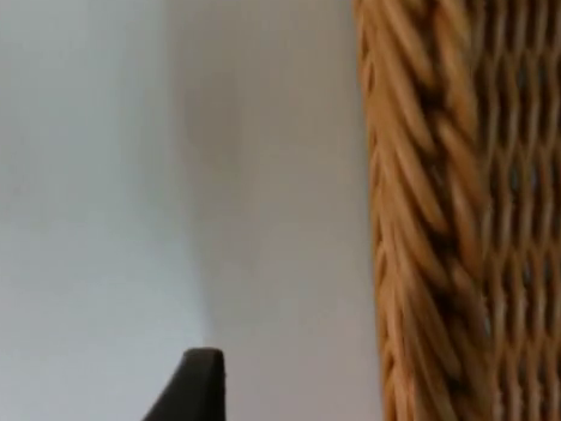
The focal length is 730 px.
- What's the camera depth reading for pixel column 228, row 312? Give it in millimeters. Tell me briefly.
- That's 186 millimeters.
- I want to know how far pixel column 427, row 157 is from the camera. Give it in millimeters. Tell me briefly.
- 134 millimeters, roughly.
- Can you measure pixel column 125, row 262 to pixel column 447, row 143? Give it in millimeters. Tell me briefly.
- That's roughly 84 millimeters.
